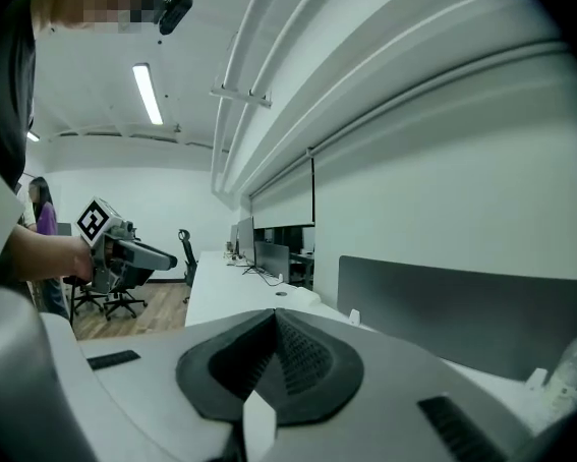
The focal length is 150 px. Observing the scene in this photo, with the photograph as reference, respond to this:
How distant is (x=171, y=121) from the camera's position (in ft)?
7.135

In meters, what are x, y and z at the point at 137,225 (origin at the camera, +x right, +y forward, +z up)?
(-2.988, 2.254, 0.125)

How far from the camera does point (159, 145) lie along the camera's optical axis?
2550 millimetres

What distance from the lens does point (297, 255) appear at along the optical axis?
7.830 ft

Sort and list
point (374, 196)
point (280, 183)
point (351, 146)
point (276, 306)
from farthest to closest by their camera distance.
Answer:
1. point (280, 183)
2. point (351, 146)
3. point (374, 196)
4. point (276, 306)

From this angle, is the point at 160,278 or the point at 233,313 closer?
the point at 233,313

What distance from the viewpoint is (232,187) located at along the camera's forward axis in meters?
2.833

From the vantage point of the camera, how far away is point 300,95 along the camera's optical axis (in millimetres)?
833

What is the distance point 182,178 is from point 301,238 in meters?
2.829

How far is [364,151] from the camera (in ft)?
2.552

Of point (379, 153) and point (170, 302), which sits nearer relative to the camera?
point (379, 153)

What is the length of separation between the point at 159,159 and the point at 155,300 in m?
2.925

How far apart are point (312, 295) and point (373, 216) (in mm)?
510

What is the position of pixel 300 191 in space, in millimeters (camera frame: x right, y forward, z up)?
(113, 1367, 355)

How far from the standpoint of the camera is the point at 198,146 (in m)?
3.016

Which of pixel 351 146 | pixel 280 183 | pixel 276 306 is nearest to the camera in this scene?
pixel 276 306

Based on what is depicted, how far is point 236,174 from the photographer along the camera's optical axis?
2337 millimetres

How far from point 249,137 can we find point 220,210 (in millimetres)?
1973

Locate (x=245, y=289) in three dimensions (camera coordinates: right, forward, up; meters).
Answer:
(-0.255, 0.866, -0.354)

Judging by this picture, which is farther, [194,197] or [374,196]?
[194,197]

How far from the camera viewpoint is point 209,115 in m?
2.220

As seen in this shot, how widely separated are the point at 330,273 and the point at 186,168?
3567mm

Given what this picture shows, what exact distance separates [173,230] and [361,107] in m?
3.418
